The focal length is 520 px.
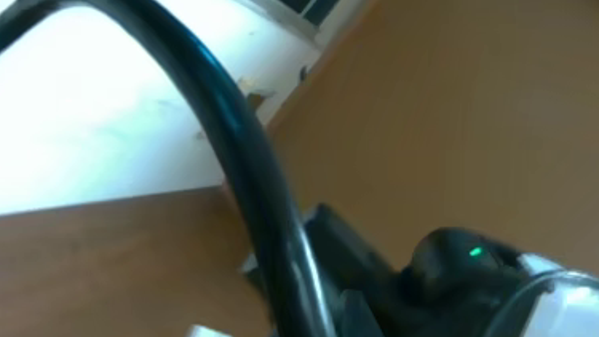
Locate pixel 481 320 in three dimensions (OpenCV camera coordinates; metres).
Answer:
(0.105, 0.087, 0.298)

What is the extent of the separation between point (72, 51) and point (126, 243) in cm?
31.4

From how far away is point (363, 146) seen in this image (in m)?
1.015

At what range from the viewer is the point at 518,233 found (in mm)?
915

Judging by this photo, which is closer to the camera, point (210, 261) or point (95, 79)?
point (95, 79)

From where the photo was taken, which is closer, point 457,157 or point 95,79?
point 95,79

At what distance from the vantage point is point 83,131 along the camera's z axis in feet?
2.132

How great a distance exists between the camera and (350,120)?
3.363 ft

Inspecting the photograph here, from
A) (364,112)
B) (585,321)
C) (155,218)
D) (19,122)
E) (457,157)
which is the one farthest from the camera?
(364,112)

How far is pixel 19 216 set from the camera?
0.664m

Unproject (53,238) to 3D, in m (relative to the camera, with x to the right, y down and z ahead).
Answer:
(-0.301, 0.085, 0.667)

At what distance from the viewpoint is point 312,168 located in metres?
1.052

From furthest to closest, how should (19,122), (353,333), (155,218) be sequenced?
(155,218), (19,122), (353,333)

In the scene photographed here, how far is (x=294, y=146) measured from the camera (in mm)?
1066

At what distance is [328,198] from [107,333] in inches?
20.65

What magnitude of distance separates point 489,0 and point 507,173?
32.7cm

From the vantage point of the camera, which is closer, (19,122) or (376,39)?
(19,122)

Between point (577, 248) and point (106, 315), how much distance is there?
753 millimetres

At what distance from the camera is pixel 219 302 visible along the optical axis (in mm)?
789

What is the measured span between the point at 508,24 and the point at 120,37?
27.31 inches

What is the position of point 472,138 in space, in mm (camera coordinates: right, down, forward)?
(322, -57, 944)

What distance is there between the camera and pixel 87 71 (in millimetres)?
577

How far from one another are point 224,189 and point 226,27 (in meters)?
0.477
